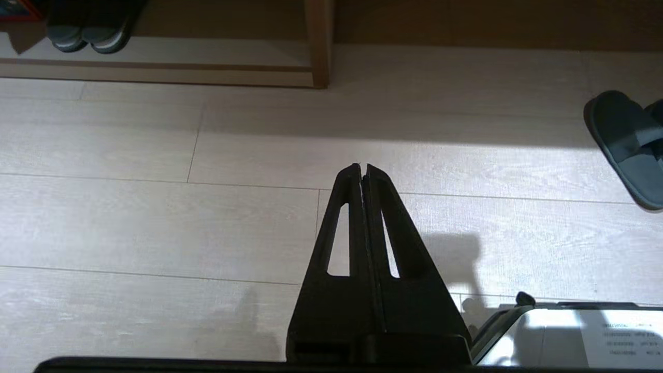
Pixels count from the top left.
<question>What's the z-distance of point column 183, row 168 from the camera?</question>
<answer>74.0 cm</answer>
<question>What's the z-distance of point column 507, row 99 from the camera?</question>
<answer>77.0 cm</answer>
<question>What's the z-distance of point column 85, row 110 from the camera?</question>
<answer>79.6 cm</answer>
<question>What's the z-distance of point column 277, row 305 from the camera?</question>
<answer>64.0 cm</answer>
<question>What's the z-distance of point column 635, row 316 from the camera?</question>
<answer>39.1 cm</answer>
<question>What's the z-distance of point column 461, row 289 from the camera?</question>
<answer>64.0 cm</answer>
